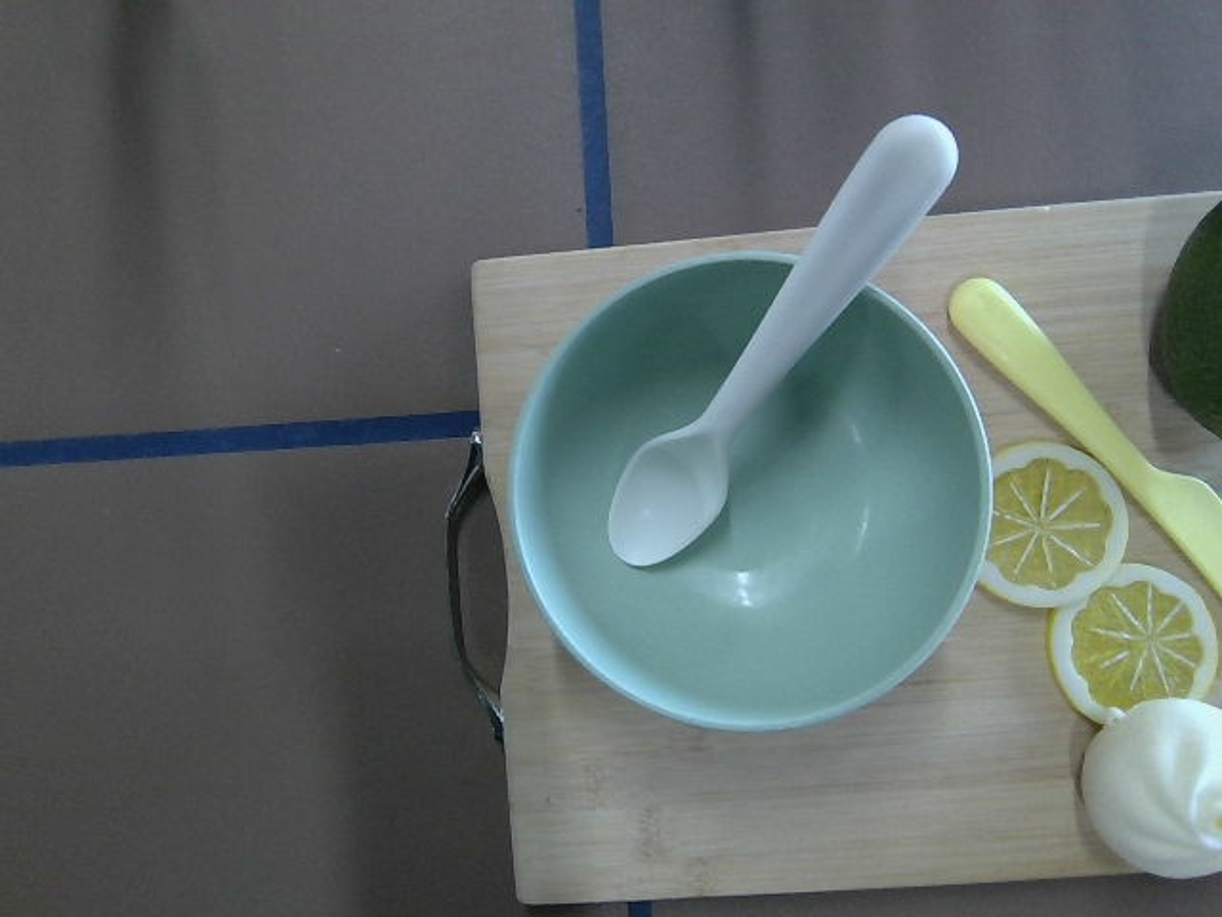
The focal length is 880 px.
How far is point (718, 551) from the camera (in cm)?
30.3
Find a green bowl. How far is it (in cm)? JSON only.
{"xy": [829, 577], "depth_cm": 29.0}
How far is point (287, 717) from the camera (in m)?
0.346
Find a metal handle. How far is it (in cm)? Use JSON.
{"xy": [472, 486], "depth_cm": 34.2}
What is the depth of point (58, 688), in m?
0.352
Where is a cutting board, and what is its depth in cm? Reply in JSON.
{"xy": [940, 784], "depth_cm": 31.7}
